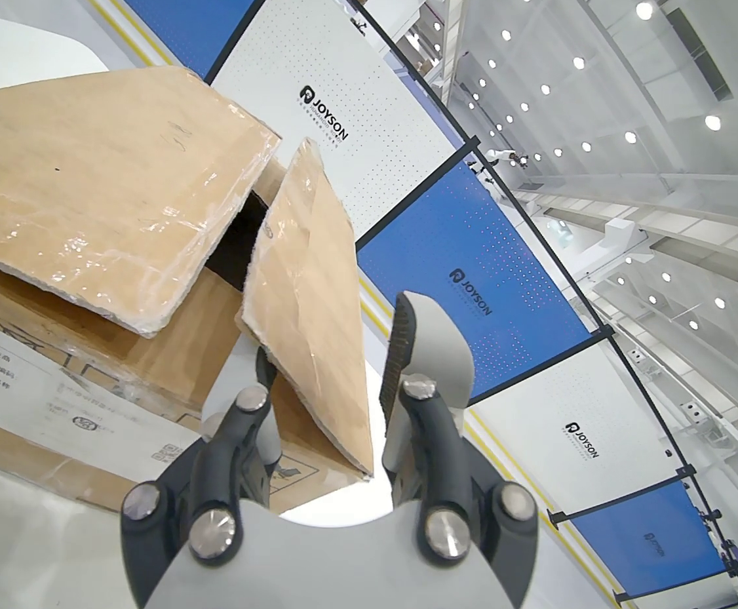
Estimate, in the real 3D scene, the distance from the spot at column 619, row 601 to the spot at column 13, row 478. (Unit: meters) Format: JSON
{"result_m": 4.22}
Work out how far the spot at column 13, row 478 is from the camera's viewpoint. (Unit: meters) Format: JSON
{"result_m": 0.16}
What is the depth value of the spot at column 369, row 111? (Unit: meters) Format: JSON
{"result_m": 1.90}
How far apart are the spot at column 621, row 469 and the spot at column 382, row 96 in real space, point to point? (Unit: meters) Format: JSON
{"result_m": 3.06}
